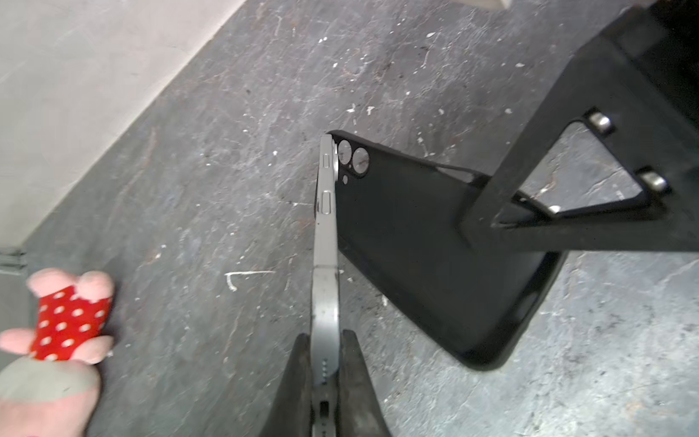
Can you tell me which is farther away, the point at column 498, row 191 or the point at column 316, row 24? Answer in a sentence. Comparing the point at column 316, row 24 and the point at column 498, row 191, the more distant object is the point at column 316, row 24.
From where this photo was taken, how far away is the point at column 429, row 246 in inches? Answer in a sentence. From the lens, the point at column 429, row 246 is about 6.1 in away.
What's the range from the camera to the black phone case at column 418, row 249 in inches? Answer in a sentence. The black phone case at column 418, row 249 has a depth from the camera of 6.2 in.
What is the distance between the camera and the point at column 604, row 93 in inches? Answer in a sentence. From the lens, the point at column 604, row 93 is about 3.6 in away.
